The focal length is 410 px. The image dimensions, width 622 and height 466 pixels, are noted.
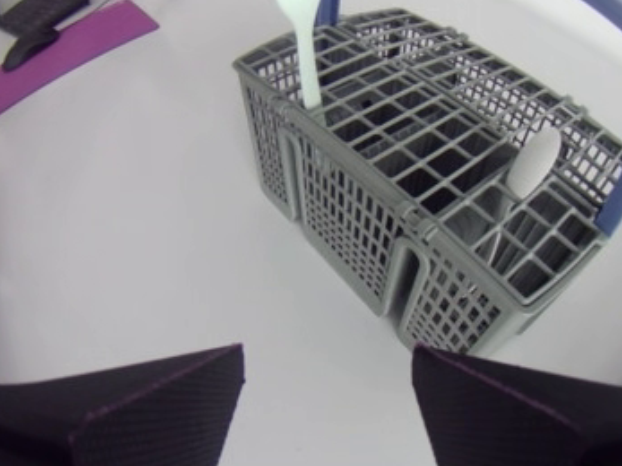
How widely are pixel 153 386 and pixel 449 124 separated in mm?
179

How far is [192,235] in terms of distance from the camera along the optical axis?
30.8 cm

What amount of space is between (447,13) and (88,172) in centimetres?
54.8

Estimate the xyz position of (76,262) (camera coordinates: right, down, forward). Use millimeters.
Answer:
(-195, 23, 298)

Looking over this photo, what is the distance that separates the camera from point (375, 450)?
0.687 feet

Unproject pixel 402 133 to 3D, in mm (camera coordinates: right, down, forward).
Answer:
(44, -48, 190)

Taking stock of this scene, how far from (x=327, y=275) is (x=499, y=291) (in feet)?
0.51

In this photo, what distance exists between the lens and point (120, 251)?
30.2 centimetres

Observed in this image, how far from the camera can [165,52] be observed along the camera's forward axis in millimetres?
497

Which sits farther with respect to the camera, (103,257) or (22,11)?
(22,11)

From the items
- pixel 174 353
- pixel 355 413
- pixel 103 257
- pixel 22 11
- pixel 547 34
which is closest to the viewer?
pixel 355 413

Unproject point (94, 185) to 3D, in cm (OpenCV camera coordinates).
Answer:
(-20.8, -4.7, 35.0)

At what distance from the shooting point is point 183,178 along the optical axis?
34.5 centimetres

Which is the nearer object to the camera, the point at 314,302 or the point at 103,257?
the point at 314,302

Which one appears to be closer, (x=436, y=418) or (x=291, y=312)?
(x=436, y=418)

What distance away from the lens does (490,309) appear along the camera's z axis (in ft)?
0.49

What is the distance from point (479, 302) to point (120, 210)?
0.30 metres

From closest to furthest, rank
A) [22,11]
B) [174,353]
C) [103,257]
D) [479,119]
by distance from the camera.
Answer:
[479,119] < [174,353] < [103,257] < [22,11]

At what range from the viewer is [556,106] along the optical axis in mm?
203

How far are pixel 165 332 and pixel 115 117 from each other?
11.00 inches

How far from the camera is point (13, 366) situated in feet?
0.80

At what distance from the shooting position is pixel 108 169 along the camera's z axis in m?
0.36

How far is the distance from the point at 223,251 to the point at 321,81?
0.14m
